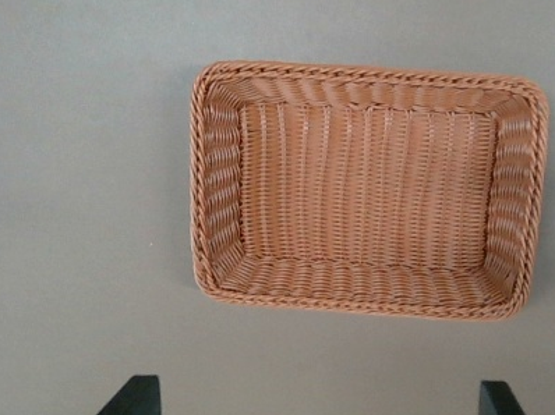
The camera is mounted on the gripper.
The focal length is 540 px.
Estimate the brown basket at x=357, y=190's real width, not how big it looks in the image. 0.243 metres
